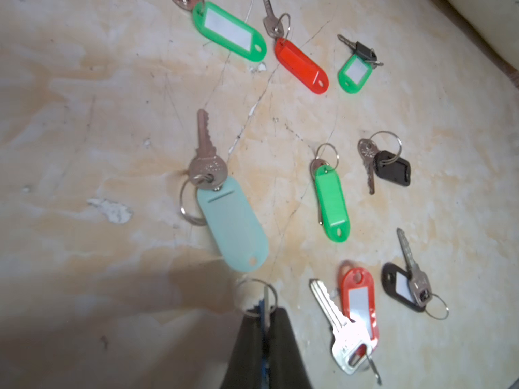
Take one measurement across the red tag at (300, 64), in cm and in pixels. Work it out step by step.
Physical size ≈ 4.8 cm
Edge pixels: (276, 43), (327, 89)
Size in pixels = √((327 − 276)² + (89 − 43)²) = 69 px
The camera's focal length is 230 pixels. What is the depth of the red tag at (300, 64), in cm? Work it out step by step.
Depth = focal length × physical size ÷ size in pixels = 230 × 4.8 ÷ 69 = 16.0 cm
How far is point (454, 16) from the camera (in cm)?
35.8
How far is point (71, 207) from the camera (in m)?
0.090
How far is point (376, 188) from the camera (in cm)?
18.0
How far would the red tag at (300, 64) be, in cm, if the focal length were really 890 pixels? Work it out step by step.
Depth = focal length × physical size ÷ size in pixels = 890 × 4.8 ÷ 69 = 61.9 cm
